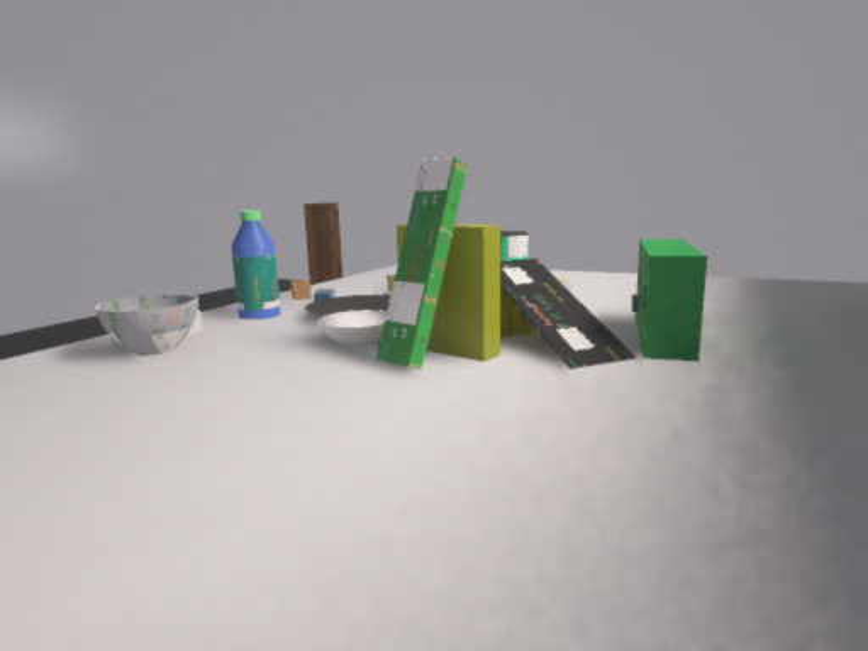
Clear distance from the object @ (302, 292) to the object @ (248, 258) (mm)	95 mm
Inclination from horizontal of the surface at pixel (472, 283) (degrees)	90 deg
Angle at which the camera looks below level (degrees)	13 deg
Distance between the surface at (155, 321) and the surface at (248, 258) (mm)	220 mm
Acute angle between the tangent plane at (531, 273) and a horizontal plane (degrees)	23 deg
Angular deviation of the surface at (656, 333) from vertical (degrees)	0 deg
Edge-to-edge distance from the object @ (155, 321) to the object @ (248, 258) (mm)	121 mm
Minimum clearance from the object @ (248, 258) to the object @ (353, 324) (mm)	160 mm
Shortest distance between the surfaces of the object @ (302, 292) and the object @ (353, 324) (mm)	275 mm
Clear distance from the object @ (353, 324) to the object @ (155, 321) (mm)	146 mm
